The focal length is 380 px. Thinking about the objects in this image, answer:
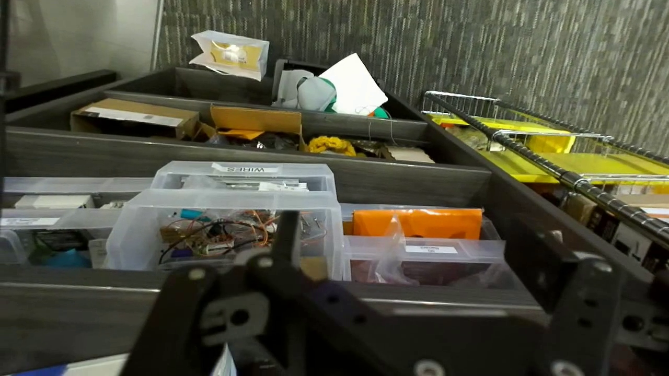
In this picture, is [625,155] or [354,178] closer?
[354,178]

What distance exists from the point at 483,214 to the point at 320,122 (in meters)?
0.500

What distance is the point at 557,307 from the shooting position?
0.296ft

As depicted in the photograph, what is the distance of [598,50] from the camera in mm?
2014

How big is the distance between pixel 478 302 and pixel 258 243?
0.324 meters

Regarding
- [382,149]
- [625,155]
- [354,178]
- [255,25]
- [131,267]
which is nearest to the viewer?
[131,267]

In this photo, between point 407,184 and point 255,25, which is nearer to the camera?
point 407,184

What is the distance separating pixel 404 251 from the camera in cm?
56.3

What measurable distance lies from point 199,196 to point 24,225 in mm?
226

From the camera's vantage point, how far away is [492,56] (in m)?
1.888

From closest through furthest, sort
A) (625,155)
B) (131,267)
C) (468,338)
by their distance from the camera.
(468,338)
(131,267)
(625,155)

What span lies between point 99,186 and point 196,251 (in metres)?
0.220

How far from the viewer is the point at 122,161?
65.7cm

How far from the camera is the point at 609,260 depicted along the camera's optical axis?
44.2 centimetres

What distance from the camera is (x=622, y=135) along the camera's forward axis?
7.512 feet

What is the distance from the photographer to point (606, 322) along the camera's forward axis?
0.085 meters

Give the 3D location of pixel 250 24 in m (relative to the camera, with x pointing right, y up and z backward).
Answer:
(-0.365, 0.704, -1.650)

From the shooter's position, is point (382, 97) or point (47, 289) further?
point (382, 97)

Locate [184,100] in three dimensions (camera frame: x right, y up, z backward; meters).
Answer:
(-0.396, 0.231, -1.010)

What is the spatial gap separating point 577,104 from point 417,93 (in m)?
0.961

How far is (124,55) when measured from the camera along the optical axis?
164.8cm

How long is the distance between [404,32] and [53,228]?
1.625 metres

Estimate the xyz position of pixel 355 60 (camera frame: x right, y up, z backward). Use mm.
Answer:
(65, 414, -1238)
